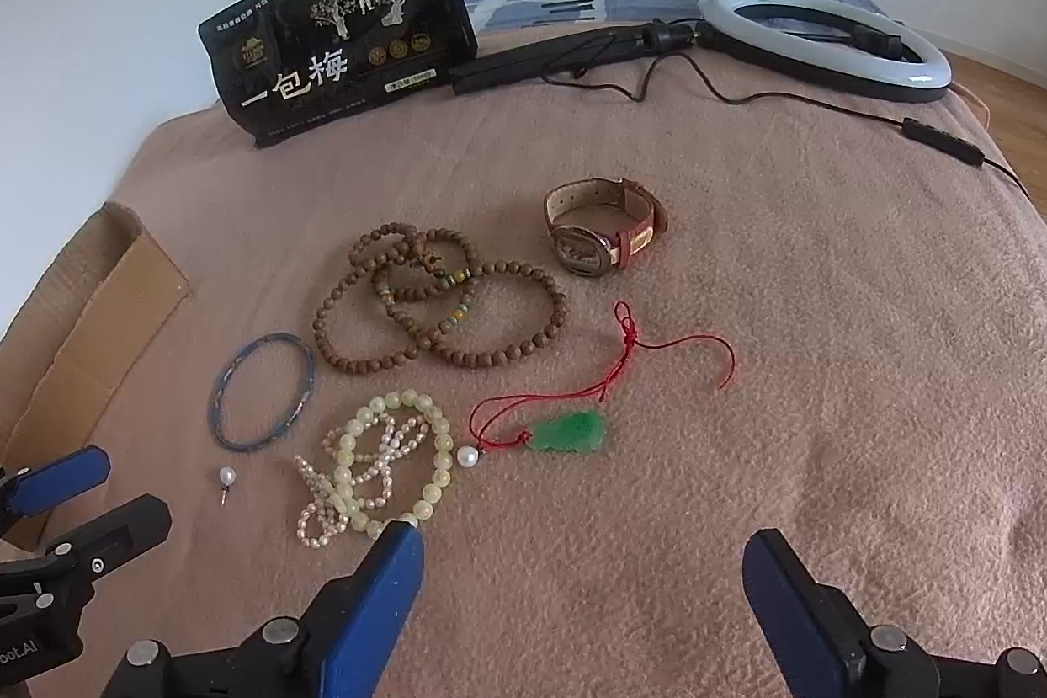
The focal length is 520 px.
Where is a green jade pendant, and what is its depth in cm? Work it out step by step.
Pixel: (579, 434)
Edges: (529, 431), (605, 431)
Span in the image = 605 − 529 = 76 px
True span ≈ 3.0 cm
Distance from the camera = focal length × true span / span in the image = 520 × 3.0 / 76 = 20.5 cm
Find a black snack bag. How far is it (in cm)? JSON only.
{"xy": [369, 27], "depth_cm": 33.1}
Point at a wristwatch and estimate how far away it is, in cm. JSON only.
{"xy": [583, 251], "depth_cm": 24.1}
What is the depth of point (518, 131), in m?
0.327
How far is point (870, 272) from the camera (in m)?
0.229
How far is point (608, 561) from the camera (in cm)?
17.9
